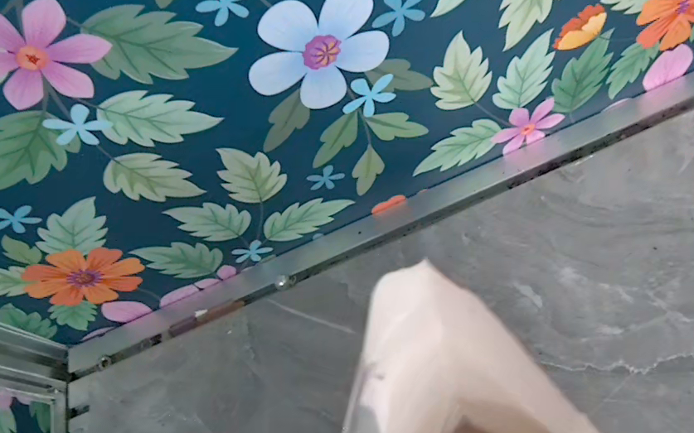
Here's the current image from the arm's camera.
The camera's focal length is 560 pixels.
For the point at (268, 258) versus the point at (594, 223), the deeper object is the point at (268, 258).
The distance from the camera to the point at (654, 244) is 40 cm.
The range from the camera to the point at (135, 110) is 33 cm.
Relative to the camera, the point at (600, 335) sits at a depth of 39 cm.
The camera sees the point at (234, 186) at a depth of 41 cm.
